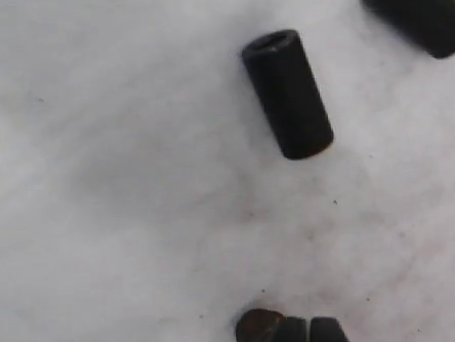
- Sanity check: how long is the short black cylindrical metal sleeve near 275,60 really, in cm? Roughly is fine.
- 4cm
